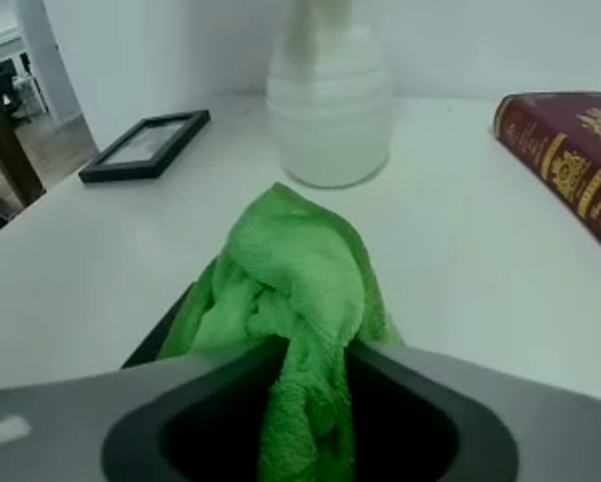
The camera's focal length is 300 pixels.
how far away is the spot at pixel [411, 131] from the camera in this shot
about 11.6 in
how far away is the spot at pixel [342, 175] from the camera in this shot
about 8.9 in
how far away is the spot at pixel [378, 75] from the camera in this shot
about 7.2 in
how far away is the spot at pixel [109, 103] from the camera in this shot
about 23.4 in
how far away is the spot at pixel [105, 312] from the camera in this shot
about 7.1 in
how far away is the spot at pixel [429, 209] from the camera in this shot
about 8.1 in
